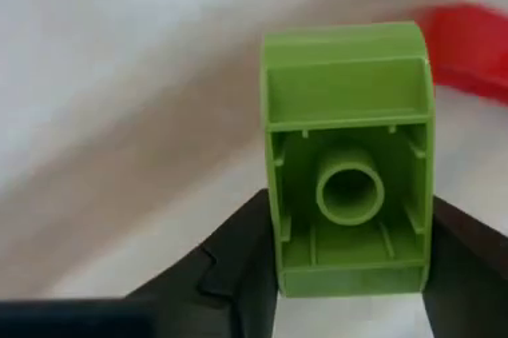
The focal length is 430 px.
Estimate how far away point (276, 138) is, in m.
0.085
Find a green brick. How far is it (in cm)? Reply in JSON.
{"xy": [344, 75], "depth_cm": 8.1}
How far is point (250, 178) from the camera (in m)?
0.149
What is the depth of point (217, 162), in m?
0.145
